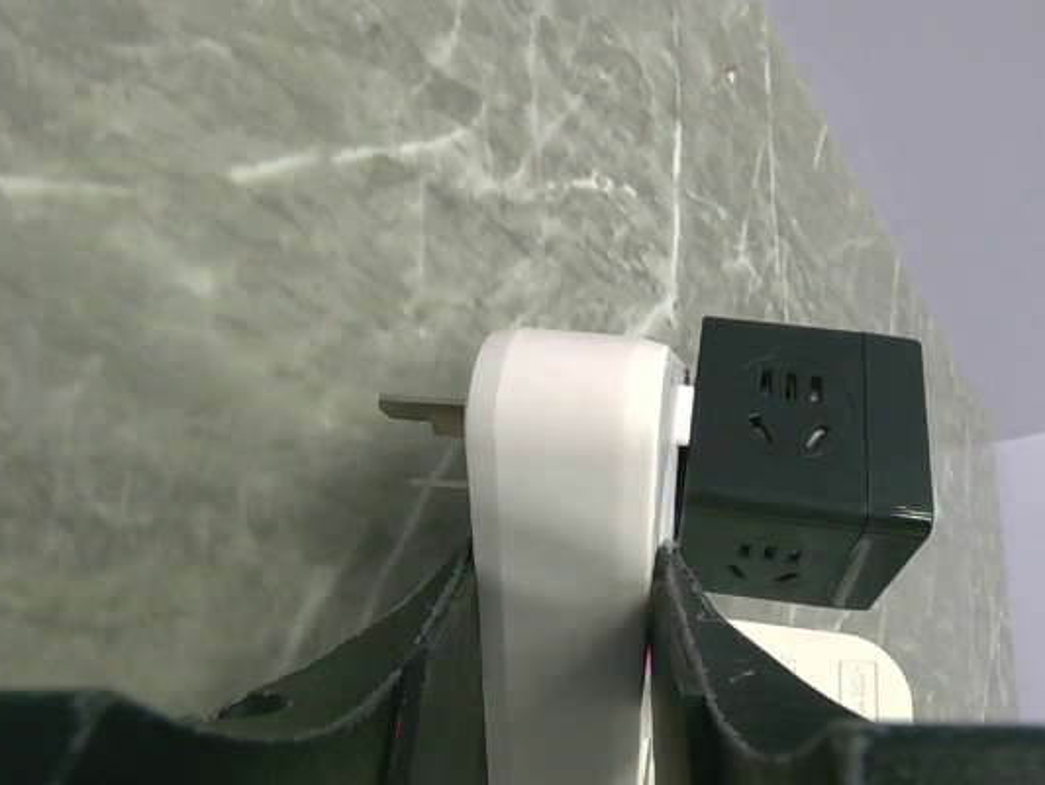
What's the black cube socket's width?
Answer:
5.8 cm
